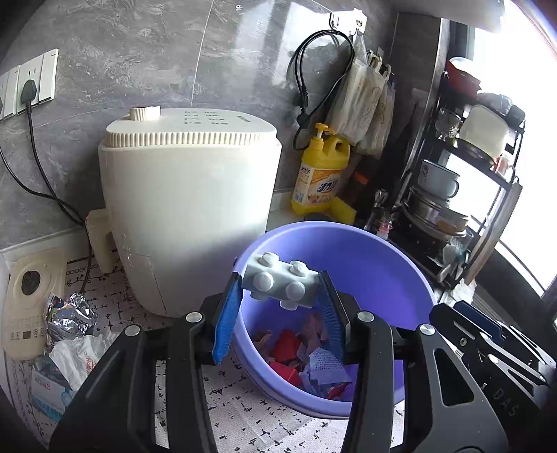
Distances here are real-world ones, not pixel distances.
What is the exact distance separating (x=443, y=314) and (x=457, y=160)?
2.462ft

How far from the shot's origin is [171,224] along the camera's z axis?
0.18 metres

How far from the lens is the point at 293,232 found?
22.0cm

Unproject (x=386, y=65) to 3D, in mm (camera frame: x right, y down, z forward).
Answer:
(321, -465, 443)

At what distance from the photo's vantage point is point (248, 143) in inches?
6.81

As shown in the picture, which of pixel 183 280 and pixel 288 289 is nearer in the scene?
pixel 288 289

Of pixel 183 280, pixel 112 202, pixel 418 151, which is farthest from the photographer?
pixel 418 151

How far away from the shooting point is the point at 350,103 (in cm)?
44.1

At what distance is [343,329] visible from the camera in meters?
0.07

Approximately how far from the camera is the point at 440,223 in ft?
1.45

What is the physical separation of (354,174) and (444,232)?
1.096 ft

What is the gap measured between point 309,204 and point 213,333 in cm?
49.5

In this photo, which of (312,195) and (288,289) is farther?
(312,195)

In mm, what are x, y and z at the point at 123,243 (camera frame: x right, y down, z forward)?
(-162, 21, 181)

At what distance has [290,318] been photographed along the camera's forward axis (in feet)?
0.91

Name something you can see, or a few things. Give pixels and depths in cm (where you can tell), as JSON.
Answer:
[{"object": "yellow detergent bottle", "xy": [320, 174], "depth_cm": 50.6}, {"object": "purple bucket", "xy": [383, 265], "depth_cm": 22.4}, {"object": "cream appliance", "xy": [185, 209], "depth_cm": 17.3}, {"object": "white wrapper", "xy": [78, 355]}, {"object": "grey studded toy brick", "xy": [280, 286], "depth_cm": 11.0}]

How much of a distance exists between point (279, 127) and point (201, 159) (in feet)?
1.13

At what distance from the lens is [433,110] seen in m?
0.43
